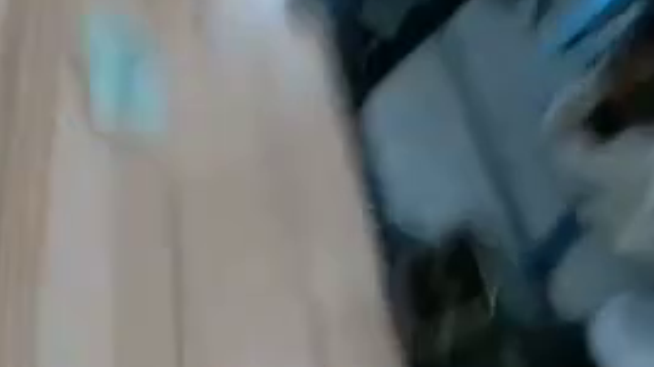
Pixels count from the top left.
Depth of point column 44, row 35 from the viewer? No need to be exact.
It's 0.30 m away.

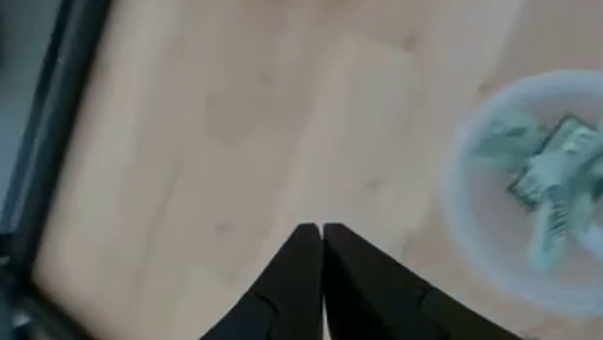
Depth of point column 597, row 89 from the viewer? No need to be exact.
It's 0.26 m away.

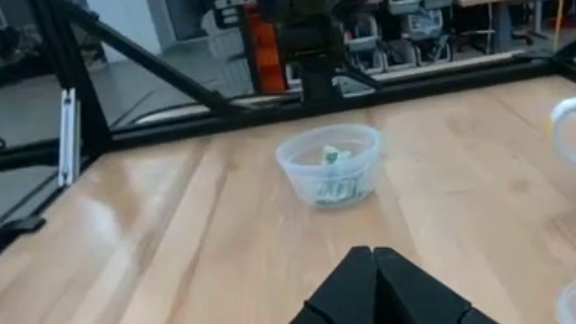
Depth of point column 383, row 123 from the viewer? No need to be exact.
It's 0.66 m away.

